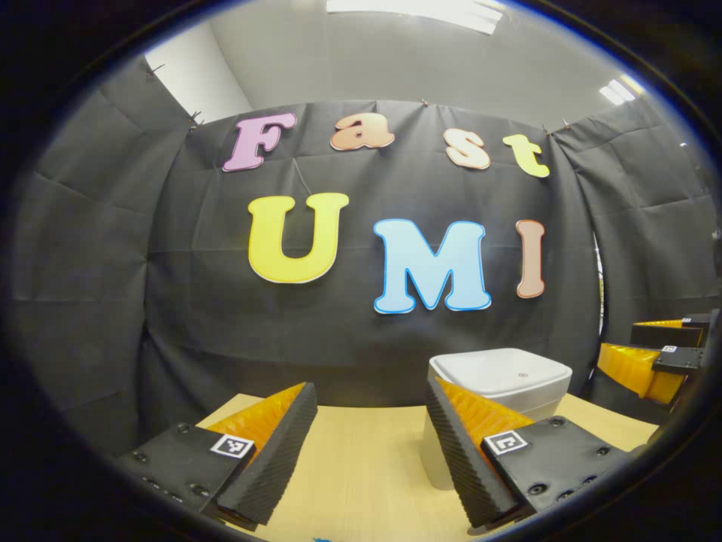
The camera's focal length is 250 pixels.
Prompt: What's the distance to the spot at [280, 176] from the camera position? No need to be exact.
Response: Close to 80 cm.

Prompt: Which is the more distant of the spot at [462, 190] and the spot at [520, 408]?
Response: The spot at [462, 190].

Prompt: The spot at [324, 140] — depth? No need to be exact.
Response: 82 cm from the camera.

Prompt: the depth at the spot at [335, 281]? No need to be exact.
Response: It's about 76 cm away.

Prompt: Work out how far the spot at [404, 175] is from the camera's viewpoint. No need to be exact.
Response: Close to 79 cm.

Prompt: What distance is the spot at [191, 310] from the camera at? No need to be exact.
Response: 75 cm, roughly.

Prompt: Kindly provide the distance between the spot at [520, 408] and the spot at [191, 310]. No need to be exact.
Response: Somewhere around 103 cm.

